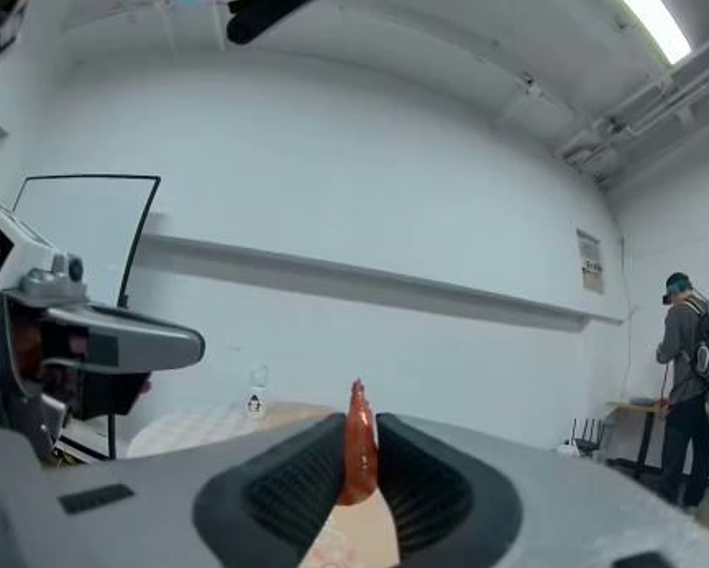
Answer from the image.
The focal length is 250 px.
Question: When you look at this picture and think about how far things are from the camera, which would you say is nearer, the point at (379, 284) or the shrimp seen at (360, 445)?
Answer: The shrimp seen at (360, 445).

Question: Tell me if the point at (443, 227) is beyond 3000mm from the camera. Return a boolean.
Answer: False

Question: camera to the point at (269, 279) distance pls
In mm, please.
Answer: Around 1311mm.

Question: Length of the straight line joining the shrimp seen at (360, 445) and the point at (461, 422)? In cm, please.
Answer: Around 155.5cm.

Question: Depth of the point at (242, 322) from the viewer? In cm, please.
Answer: Around 123.9cm.

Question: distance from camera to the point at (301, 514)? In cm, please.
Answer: Around 7.0cm.

